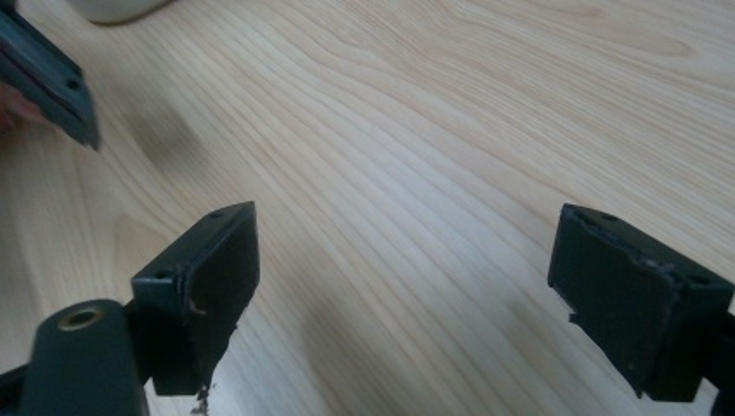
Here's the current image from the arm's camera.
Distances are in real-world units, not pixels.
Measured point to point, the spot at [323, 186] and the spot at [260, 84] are 7.0 cm apart.
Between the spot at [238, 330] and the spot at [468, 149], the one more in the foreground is the spot at [238, 330].
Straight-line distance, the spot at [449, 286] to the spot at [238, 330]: 6.7 cm.
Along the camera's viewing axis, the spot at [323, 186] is 14.2 cm out.
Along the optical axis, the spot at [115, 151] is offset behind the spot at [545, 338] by 5.7 cm.
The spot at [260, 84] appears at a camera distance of 17.7 cm.
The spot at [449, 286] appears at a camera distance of 11.7 cm.
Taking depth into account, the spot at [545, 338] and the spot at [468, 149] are 7.1 cm apart.
